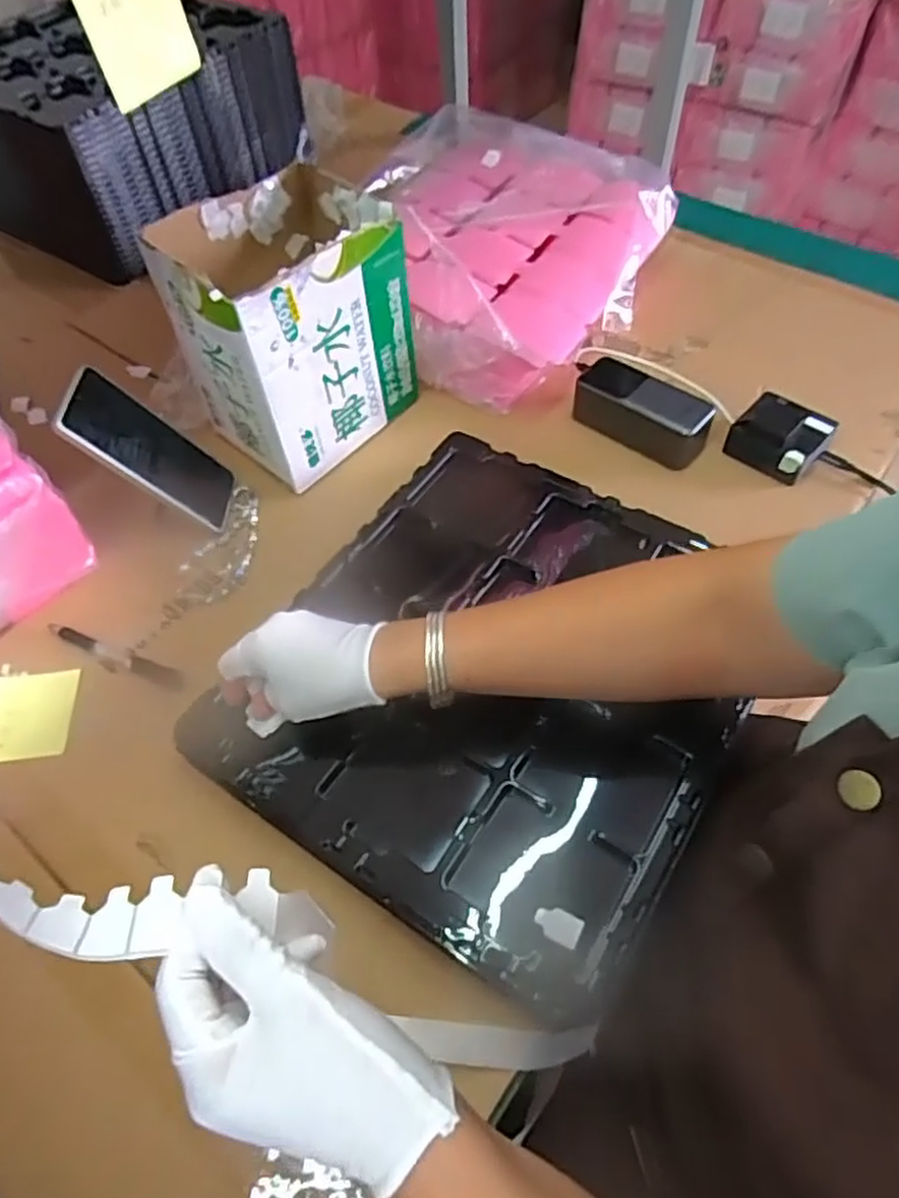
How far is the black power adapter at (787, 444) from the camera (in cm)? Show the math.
Edge pixels: (738, 418), (819, 457)
Physical span across the view ≈ 8.5 cm
Span in pixels = √((819 − 738)² + (457 − 418)²) = 90 px
Focal length ≈ 720 px
Depth = focal length × physical span ÷ span in pixels = 720 × 8.5 ÷ 90 = 68.0 cm
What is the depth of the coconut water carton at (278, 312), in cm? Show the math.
Edge pixels: (308, 79), (305, 491)
Physical span across the view ≈ 38.4 cm
Span in pixels = √((308 − 305)² + (491 − 79)²) = 412 px
Depth = focal length × physical span ÷ span in pixels = 720 × 38.4 ÷ 412 = 67.1 cm
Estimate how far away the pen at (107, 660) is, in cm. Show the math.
Edge pixels: (52, 634), (181, 683)
Physical span across the view ≈ 11.4 cm
Span in pixels = √((181 − 52)² + (683 − 634)²) = 138 px
Depth = focal length × physical span ÷ span in pixels = 720 × 11.4 ÷ 138 = 59.5 cm
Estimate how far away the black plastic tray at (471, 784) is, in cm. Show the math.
Edge pixels: (299, 591), (675, 865)
Physical span across the view ≈ 36.1 cm
Span in pixels = √((675 − 299)² + (865 − 591)²) = 465 px
Depth = focal length × physical span ÷ span in pixels = 720 × 36.1 ÷ 465 = 55.9 cm
